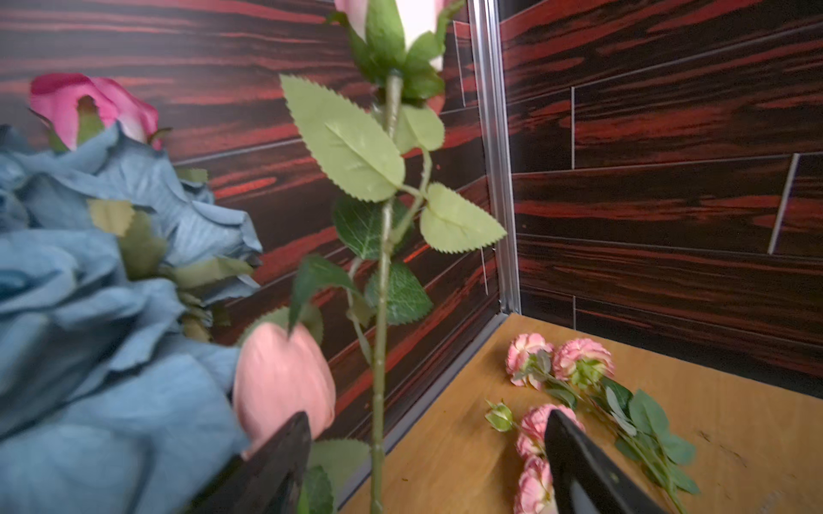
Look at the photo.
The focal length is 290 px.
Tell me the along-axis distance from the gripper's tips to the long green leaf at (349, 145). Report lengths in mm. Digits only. 48
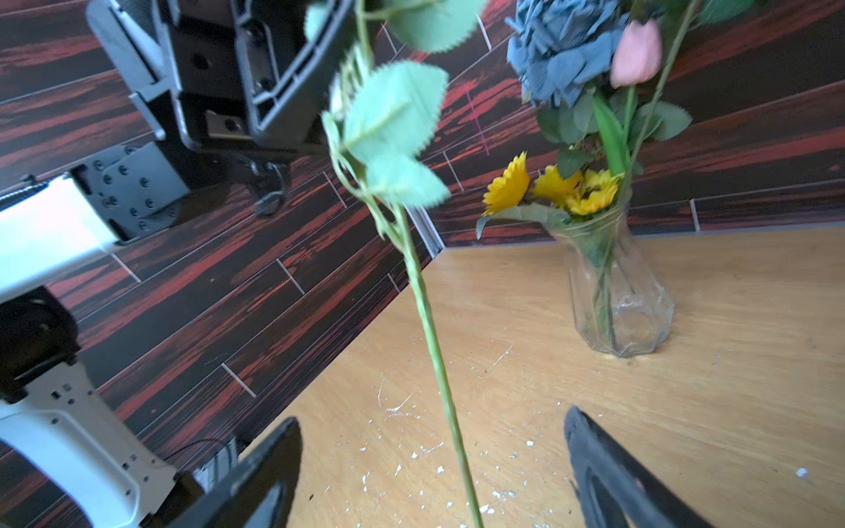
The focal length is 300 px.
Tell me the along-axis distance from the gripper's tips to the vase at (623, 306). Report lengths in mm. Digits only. 223
